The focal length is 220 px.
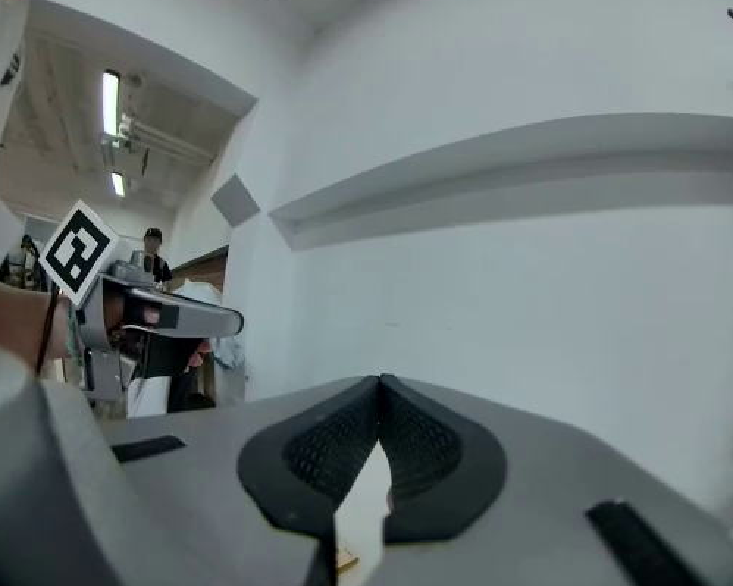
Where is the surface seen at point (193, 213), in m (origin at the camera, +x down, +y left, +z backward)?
(-1.054, 2.498, -2.637)

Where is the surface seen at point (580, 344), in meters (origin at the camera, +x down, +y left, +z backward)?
(0.132, -0.477, -0.371)

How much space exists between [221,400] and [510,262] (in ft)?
4.830

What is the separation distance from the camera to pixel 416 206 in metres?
0.662

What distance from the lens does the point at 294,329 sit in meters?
1.010

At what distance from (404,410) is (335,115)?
998 mm

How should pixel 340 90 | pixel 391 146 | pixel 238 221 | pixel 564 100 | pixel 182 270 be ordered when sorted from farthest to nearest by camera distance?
pixel 182 270
pixel 238 221
pixel 340 90
pixel 391 146
pixel 564 100

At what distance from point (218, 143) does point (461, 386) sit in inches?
156.76

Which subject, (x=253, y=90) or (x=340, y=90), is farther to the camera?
(x=253, y=90)

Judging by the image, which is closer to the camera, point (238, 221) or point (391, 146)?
point (391, 146)

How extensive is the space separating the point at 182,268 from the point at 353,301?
11.272 ft

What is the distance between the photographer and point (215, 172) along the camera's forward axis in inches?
86.17

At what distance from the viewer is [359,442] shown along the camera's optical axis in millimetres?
93

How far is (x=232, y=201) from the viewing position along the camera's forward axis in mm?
998

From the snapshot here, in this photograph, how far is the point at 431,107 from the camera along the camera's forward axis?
46.3cm

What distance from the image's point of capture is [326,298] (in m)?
0.888

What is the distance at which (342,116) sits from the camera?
0.690 metres

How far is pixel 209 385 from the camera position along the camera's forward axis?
5.734ft

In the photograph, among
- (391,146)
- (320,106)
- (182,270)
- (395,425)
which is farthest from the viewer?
(182,270)

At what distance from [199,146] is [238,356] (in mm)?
3561

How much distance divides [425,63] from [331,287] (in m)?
0.871

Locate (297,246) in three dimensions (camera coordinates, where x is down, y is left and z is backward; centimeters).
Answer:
(-22.5, 34.1, -105.3)

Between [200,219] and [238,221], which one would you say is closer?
[238,221]
